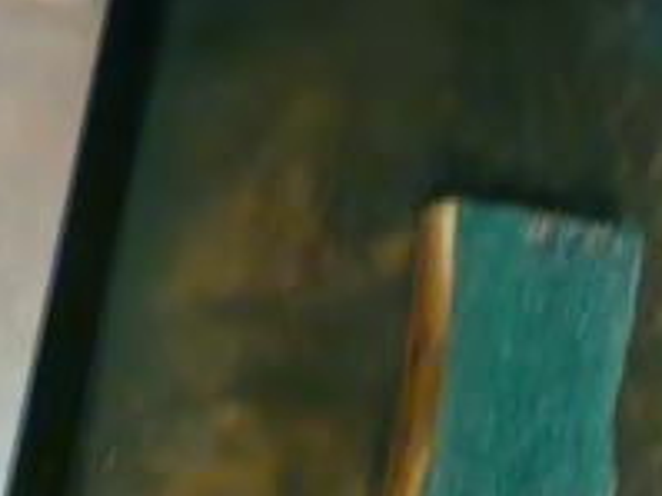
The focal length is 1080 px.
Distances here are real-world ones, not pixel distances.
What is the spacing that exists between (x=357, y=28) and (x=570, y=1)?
0.062 metres

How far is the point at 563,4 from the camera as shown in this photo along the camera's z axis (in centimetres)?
30.3

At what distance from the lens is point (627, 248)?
264mm

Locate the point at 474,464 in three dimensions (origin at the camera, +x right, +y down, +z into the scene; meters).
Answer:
(0.035, 0.052, 0.258)

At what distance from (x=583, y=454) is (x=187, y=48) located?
0.485 feet

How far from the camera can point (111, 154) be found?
0.903 feet

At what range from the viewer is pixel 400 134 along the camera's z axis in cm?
29.5

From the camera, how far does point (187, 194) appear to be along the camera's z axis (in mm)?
290

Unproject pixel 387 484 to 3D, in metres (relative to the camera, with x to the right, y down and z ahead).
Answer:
(0.015, 0.060, 0.276)

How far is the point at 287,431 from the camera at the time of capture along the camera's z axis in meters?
0.283

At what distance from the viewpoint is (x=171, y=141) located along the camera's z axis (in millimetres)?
291

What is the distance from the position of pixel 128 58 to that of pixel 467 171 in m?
0.093

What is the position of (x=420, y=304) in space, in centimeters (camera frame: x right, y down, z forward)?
(2.4, 1.5, 28.1)

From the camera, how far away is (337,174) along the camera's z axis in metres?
0.293

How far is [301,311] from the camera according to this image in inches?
11.30

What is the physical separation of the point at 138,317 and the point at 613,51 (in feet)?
0.492
